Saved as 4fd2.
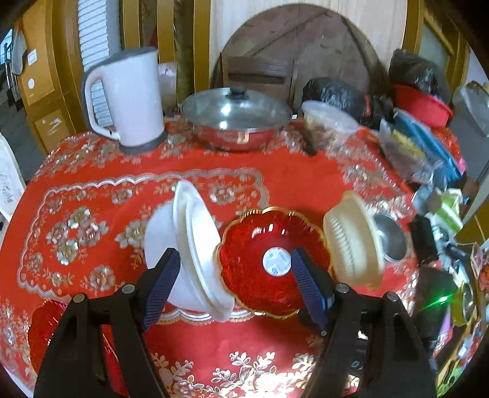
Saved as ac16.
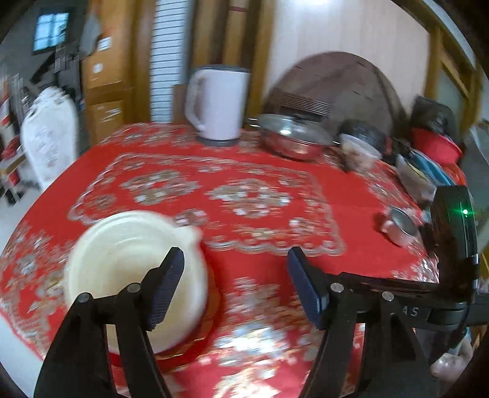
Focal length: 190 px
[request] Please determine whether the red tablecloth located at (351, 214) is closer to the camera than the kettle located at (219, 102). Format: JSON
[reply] {"answer": true}
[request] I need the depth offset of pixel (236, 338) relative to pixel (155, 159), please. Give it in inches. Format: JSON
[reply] {"answer_in": -11.2}
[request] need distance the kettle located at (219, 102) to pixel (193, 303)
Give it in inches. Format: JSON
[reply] {"answer_in": 19.6}
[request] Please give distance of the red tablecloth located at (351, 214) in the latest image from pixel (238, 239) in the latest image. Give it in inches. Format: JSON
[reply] {"answer_in": 11.1}
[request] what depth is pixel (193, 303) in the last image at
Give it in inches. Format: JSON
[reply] {"answer_in": 5.5}
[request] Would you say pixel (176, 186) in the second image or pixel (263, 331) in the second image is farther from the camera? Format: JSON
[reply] {"answer": "pixel (176, 186) in the second image"}
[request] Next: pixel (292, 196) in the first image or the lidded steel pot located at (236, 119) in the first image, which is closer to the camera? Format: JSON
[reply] {"answer": "pixel (292, 196) in the first image"}
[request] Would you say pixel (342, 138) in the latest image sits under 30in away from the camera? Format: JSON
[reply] {"answer": true}
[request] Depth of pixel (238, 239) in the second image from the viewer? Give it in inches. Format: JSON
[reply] {"answer_in": 11.8}
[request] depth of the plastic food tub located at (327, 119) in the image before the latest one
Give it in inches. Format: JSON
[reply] {"answer_in": 15.8}
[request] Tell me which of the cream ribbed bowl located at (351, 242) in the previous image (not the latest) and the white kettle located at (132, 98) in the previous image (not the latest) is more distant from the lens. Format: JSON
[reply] {"answer": "white kettle"}
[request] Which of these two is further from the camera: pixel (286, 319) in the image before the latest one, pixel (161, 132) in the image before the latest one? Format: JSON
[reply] {"answer": "pixel (161, 132) in the image before the latest one"}
